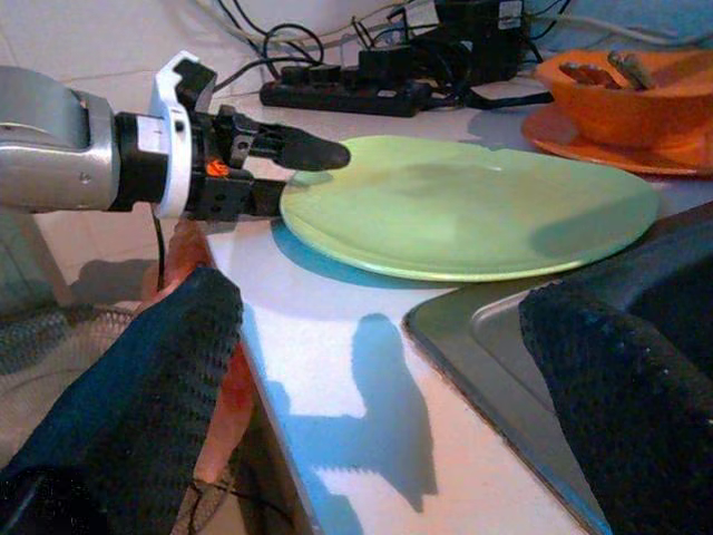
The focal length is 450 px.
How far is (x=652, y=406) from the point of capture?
6.3cm

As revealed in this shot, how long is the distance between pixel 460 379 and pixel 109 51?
2.422 feet

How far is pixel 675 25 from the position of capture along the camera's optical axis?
1.559ft

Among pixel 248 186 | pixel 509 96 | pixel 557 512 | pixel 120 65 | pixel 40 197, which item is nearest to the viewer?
pixel 557 512

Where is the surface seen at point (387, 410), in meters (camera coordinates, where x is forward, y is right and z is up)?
(0.167, 0.012, -0.057)

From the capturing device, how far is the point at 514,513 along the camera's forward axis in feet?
0.424

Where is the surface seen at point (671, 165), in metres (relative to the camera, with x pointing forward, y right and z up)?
(0.321, 0.230, 0.069)

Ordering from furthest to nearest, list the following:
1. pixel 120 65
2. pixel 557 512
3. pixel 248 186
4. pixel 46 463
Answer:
1. pixel 120 65
2. pixel 248 186
3. pixel 557 512
4. pixel 46 463

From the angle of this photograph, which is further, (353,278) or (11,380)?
(11,380)

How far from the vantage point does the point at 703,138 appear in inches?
13.50

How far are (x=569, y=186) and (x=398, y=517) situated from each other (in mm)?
247

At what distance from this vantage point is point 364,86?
0.561 metres

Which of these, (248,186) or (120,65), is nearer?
(248,186)

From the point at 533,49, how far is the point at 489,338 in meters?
0.589

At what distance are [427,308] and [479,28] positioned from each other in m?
0.550

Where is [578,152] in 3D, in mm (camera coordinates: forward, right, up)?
(359, 181, 87)

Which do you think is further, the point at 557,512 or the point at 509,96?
the point at 509,96

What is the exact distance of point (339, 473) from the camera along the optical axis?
0.488 ft

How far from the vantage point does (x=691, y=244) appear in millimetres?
243

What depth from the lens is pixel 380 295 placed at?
0.745 ft

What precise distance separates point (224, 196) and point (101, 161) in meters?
0.066

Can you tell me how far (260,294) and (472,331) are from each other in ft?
0.381

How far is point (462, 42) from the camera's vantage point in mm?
625
